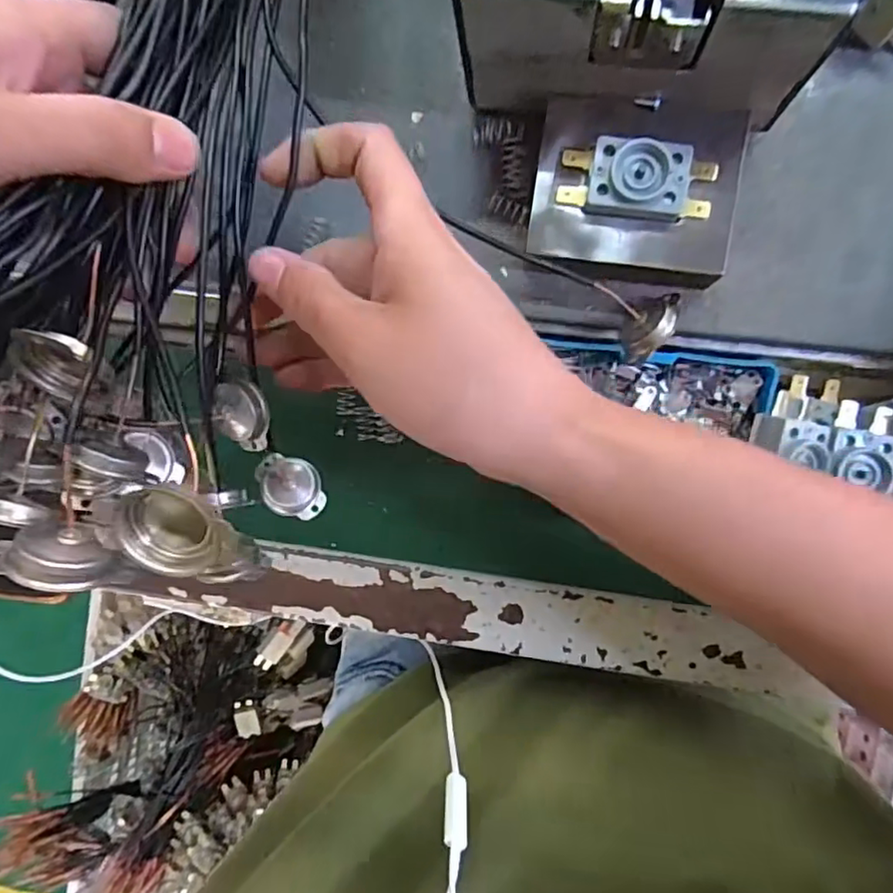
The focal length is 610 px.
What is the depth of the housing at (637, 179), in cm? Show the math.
Endpoints: (559, 162), (718, 178)
Physical size ≈ 6.3 cm
Size in pixels = sqrt((718 - 559)^2 + (178 - 162)^2) = 160 px
Distance = focal length * physical size / size in pixels = 610 * 6.3 / 160 = 24.0 cm
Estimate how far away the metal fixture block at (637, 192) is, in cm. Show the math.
Endpoints: (536, 173), (736, 204)
Physical size ≈ 8.6 cm
Size in pixels = sqrt((736 - 536)^2 + (204 - 173)^2) = 202 px
Distance = focal length * physical size / size in pixels = 610 * 8.6 / 202 = 26.0 cm
